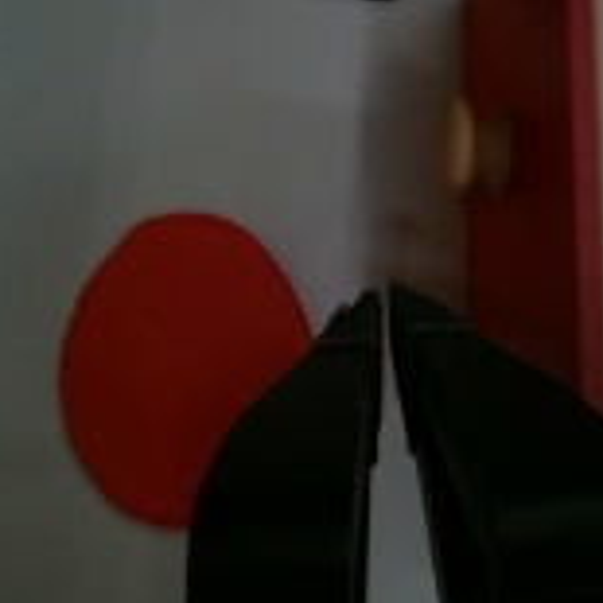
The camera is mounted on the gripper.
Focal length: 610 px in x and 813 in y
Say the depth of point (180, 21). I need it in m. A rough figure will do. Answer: 0.24
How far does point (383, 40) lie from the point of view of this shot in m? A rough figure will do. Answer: 0.24
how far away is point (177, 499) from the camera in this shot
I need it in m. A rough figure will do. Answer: 0.21
